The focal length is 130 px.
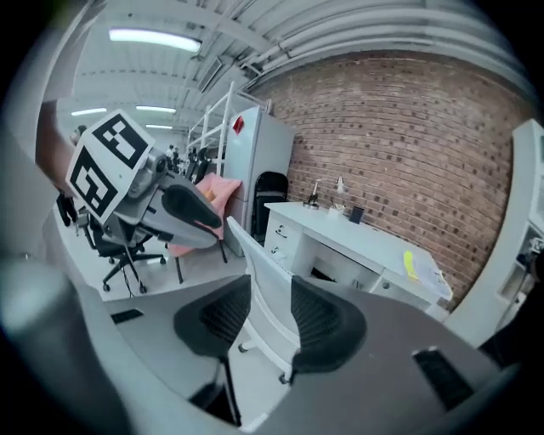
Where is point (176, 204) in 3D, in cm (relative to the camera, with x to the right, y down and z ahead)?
(-14.7, -1.4, 16.9)

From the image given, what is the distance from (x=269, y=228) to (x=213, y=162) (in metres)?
1.141

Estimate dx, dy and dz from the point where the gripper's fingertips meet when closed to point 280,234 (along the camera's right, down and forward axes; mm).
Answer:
(59, 99, 827)

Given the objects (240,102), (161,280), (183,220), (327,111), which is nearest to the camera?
(183,220)

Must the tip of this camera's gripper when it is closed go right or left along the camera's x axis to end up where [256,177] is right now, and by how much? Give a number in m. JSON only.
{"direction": "left", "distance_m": 0.145}

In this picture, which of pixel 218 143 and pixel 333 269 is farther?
pixel 218 143

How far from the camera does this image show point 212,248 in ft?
4.750

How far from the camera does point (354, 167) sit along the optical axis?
0.965m

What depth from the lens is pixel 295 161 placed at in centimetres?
140.9

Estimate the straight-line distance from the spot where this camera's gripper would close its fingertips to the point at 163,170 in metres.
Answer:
0.171

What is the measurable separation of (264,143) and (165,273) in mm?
1517

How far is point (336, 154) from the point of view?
106.6 cm

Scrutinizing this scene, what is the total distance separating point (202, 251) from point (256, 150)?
123.6 centimetres

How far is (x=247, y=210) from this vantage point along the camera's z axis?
3.964ft

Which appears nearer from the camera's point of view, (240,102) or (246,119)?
(246,119)

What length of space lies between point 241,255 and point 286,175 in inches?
40.43

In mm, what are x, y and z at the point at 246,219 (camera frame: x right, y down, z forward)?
(-262, 61, 1235)

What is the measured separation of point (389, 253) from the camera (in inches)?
20.25

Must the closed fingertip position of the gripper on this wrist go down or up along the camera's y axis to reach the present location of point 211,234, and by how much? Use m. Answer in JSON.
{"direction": "up", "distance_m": 0.026}

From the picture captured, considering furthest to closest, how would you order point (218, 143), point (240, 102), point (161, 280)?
1. point (218, 143)
2. point (240, 102)
3. point (161, 280)

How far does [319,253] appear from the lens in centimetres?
116.0

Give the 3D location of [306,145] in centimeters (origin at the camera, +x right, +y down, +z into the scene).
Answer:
(36.2, -73.5, 127.7)

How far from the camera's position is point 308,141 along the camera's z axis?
1.247 metres

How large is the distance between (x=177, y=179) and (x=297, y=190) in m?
1.356

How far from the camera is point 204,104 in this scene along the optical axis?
3.152 m

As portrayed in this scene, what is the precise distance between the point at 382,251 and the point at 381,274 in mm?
133

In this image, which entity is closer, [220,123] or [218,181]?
[218,181]
